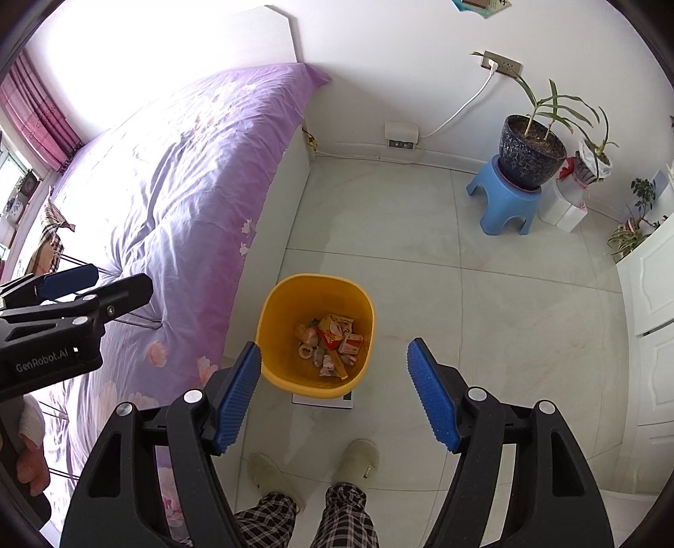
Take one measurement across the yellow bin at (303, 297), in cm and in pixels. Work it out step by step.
Physical span ~ 22.5 cm
Edges: (303, 395), (326, 275)
Span in pixels = sqrt((326 - 303)**2 + (395 - 275)**2) = 122 px
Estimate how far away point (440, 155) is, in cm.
101.1
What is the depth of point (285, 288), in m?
0.505
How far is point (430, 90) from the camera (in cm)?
74.1
